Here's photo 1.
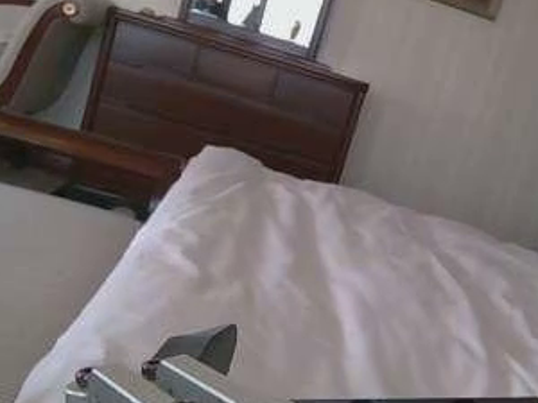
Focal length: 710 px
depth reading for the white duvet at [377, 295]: 3.0 ft
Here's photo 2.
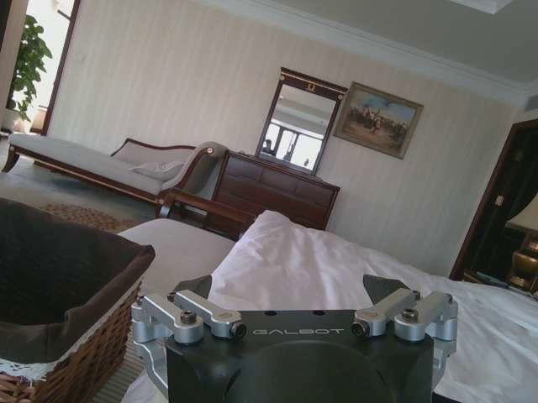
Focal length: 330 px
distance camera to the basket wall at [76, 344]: 1.1 ft
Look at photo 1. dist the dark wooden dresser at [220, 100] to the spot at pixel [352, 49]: 2.8 ft
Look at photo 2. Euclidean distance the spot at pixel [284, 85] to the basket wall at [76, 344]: 11.4 ft
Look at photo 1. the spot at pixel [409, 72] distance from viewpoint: 11.7 ft
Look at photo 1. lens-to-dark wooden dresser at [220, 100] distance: 10.1 ft
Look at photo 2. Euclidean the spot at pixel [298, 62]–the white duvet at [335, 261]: 9.6 ft
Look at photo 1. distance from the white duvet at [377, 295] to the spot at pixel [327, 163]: 7.4 ft
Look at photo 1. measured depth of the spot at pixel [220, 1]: 11.3 ft
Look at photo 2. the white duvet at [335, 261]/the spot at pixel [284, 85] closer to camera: The white duvet at [335, 261]
